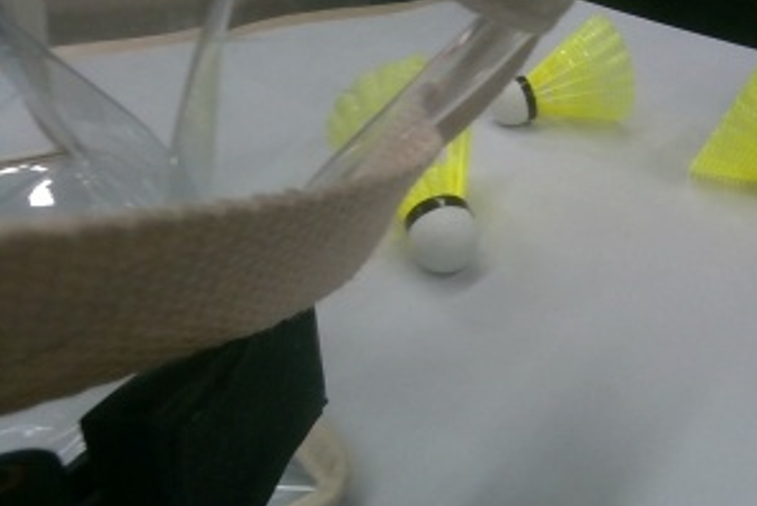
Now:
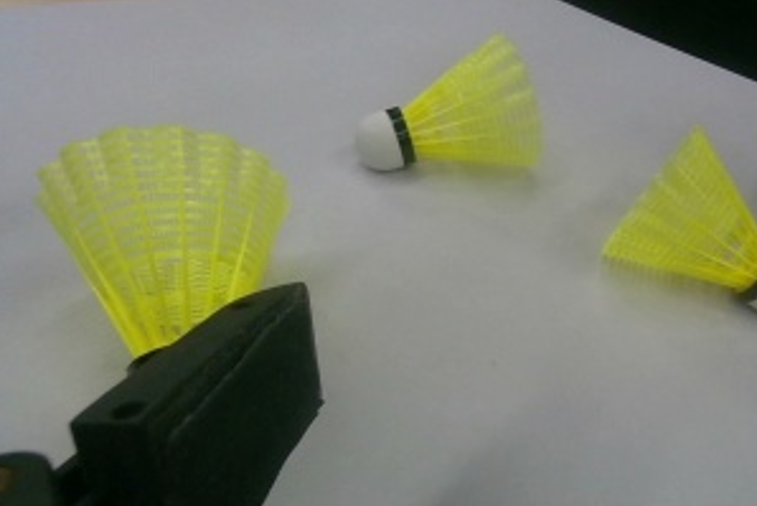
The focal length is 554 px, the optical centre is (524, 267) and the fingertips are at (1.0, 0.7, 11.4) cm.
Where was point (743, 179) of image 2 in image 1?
out of view
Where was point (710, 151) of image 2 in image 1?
out of view
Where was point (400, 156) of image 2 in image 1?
[526, 111]
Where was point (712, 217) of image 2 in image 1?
out of view
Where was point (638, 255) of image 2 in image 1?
[721, 165]
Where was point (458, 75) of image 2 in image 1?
[568, 47]
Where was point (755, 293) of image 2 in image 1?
out of view
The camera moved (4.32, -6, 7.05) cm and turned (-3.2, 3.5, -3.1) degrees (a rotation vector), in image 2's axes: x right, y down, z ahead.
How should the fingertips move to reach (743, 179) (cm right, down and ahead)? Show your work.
Same point in image 1: out of view, so can't triangulate
Estimated depth ≈ 31.9 cm
Right of the camera = (x − centre x) × depth ÷ focal length = (743 − 524) × 31.9 ÷ 554 = 12.6 cm
Down from the camera = (y − centre y) × depth ÷ focal length = (179 − 267) × 31.9 ÷ 554 = -5.1 cm
From the fingertips = (right, down, depth) − fingertips = (12.6, -5.1, 31.9) − (1.0, 0.7, 11.4) = (11.6, -5.8, 20.5) cm
Would the fingertips close on that exact spot? no
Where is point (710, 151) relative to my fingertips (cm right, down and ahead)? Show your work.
Same point in image 1: out of view, so can't triangulate
Estimated depth ≈ 21.1 cm
Right of the camera = (x − centre x) × depth ÷ focal length = (710 − 524) × 21.1 ÷ 554 = 7.1 cm
Down from the camera = (y − centre y) × depth ÷ focal length = (151 − 267) × 21.1 ÷ 554 = -4.4 cm
From the fingertips = (right, down, depth) − fingertips = (7.1, -4.4, 21.1) − (1.0, 0.7, 11.4) = (6.1, -5.1, 9.7) cm
Would the fingertips close on that exact spot? no
